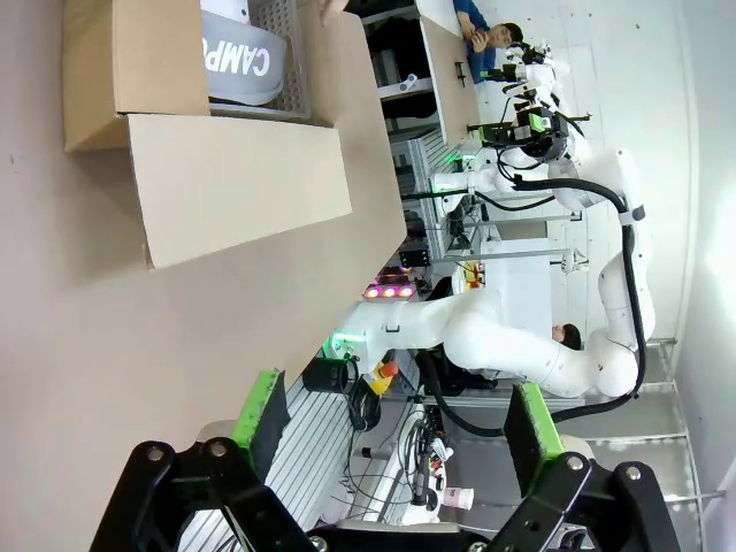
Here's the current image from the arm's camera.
The spot at (351, 90) closer than 1 metre to the lens?
yep

please estimate depth for the spot at (646, 20)
(Unit: m) A rough figure will do.
The distance between the lens and the spot at (646, 20) is 2.03 metres.

For this photo, is the spot at (307, 257) or the spot at (92, 280) closer to the camera?
Between the spot at (307, 257) and the spot at (92, 280), the lens is nearest to the spot at (92, 280).

In this image, is the spot at (474, 67) over 2.9 metres away from the camera?
nope

What's the range from the camera to the spot at (562, 489)? (Unit: m) A rough figure will do.
From where the picture was taken, the spot at (562, 489) is about 0.08 metres away.

The spot at (562, 489) and the spot at (61, 328): distance? (Unit: m) A rough figure will do.
The real-world distance between the spot at (562, 489) and the spot at (61, 328) is approximately 0.39 metres.

